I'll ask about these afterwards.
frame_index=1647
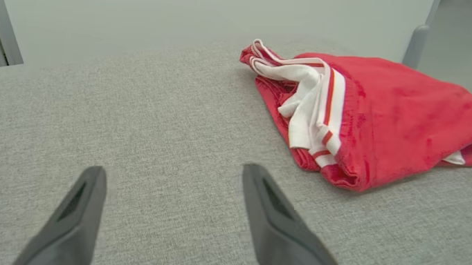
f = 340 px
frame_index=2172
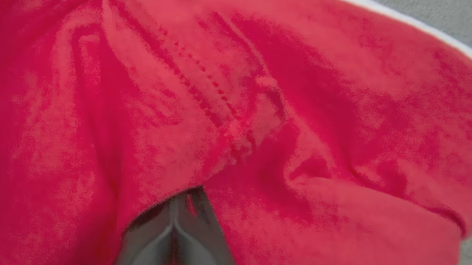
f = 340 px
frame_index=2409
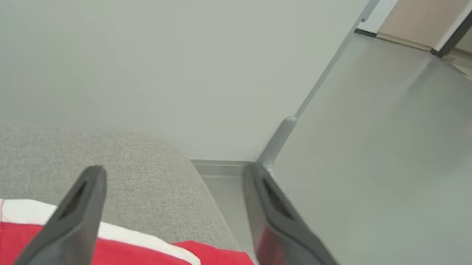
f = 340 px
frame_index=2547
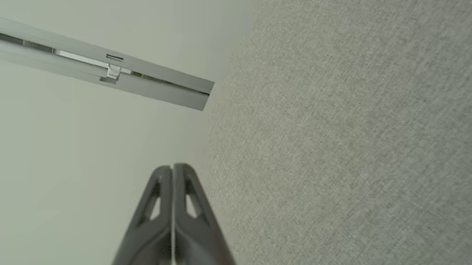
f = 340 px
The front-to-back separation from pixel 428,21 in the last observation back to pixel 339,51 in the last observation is 5.0 cm.
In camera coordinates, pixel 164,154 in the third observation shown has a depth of 39.6 cm.
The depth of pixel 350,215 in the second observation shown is 10.8 cm.
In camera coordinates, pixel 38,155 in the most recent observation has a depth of 75.0 cm.
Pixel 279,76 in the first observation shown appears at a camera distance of 30.8 cm.
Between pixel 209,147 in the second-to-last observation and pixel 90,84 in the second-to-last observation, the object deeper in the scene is pixel 209,147 in the second-to-last observation.
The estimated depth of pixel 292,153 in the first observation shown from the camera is 26.6 cm.
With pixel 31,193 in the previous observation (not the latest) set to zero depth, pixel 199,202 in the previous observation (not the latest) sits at 10.2 cm.
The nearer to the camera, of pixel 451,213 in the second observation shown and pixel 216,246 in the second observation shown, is pixel 216,246 in the second observation shown.
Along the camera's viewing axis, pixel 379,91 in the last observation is 20.4 cm out.
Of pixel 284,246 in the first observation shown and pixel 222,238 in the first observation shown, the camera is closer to pixel 284,246 in the first observation shown.
